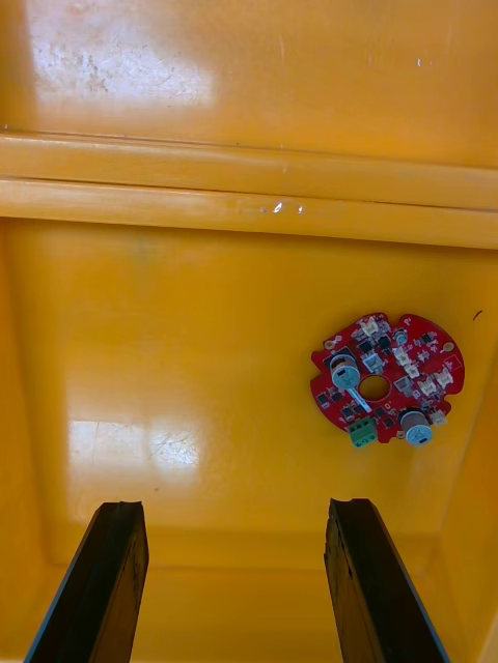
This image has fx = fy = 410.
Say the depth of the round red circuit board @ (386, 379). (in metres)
approximately 0.256 m
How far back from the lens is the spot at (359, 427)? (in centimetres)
approximately 26.4 cm
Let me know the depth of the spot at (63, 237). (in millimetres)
approximately 226 mm
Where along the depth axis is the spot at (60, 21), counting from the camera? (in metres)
approximately 0.192 m
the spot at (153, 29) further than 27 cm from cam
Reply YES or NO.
NO
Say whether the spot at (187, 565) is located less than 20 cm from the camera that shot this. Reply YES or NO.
NO
